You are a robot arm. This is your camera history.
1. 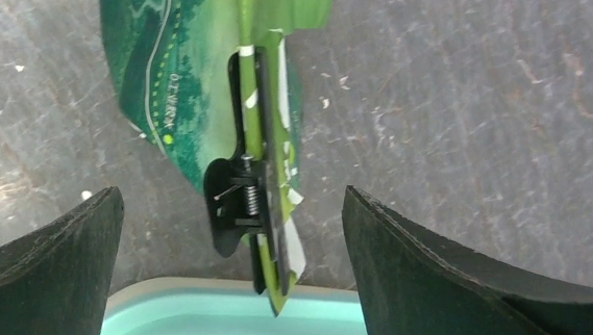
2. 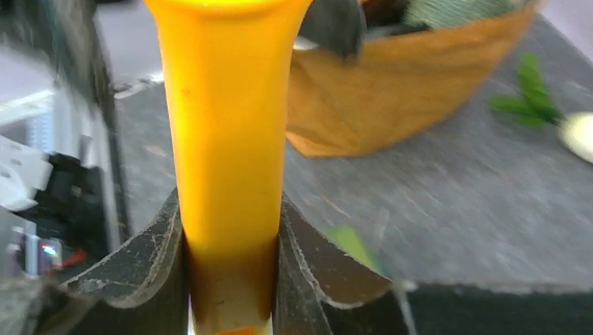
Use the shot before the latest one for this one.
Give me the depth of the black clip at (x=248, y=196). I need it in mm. Looks like 155 millimetres.
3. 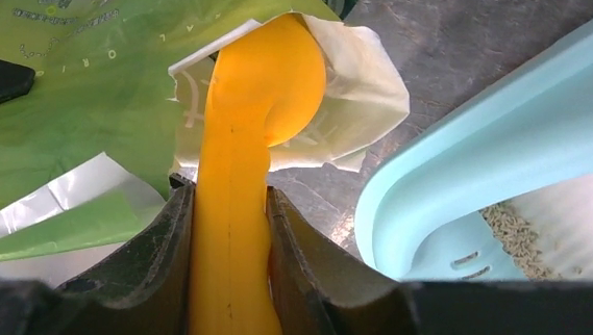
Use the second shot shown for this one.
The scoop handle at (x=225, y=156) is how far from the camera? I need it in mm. Roughly 87 millimetres from the viewpoint.
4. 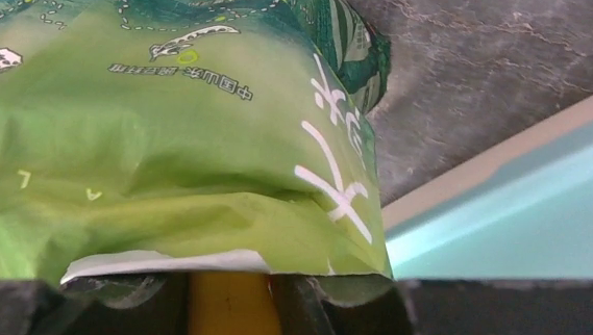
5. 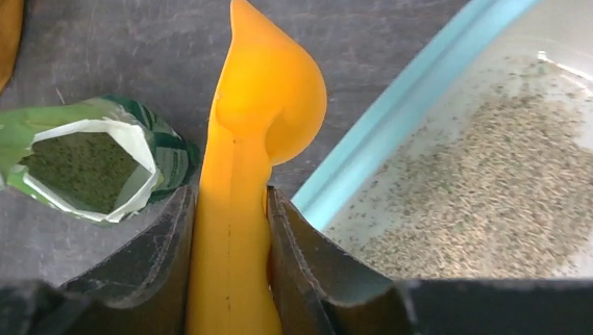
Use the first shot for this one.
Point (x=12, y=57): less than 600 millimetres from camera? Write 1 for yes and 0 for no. 1
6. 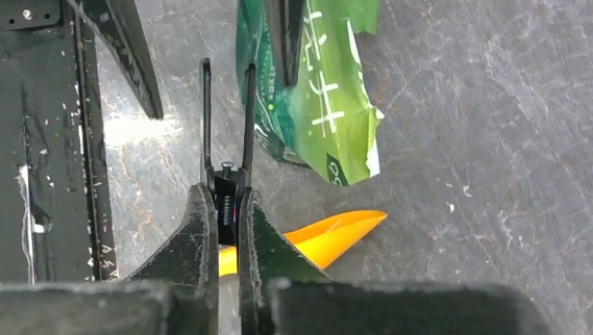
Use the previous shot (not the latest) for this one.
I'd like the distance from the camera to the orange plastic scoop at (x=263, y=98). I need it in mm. Maybe 166 millimetres.
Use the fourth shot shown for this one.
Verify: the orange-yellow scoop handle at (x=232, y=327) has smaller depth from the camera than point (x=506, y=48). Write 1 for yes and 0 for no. 1
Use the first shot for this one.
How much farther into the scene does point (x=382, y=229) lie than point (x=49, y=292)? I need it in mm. About 26 millimetres.
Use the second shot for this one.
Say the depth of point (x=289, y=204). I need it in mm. Roughly 130 millimetres from the viewpoint.
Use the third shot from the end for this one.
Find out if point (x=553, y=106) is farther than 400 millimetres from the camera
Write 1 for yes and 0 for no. 0
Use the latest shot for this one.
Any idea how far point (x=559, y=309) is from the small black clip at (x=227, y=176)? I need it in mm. About 465 millimetres.
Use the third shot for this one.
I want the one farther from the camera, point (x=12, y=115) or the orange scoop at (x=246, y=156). Point (x=12, y=115) is further.
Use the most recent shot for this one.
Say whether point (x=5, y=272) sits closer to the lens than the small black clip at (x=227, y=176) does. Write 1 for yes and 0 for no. 0
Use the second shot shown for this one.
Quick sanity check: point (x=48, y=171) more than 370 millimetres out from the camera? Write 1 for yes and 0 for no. 1
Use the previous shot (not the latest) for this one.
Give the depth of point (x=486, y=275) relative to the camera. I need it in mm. Maybe 440 millimetres.
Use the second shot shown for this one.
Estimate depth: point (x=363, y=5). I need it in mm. 525 millimetres, roughly.
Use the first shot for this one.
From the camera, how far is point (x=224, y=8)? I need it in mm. Approximately 160 millimetres.
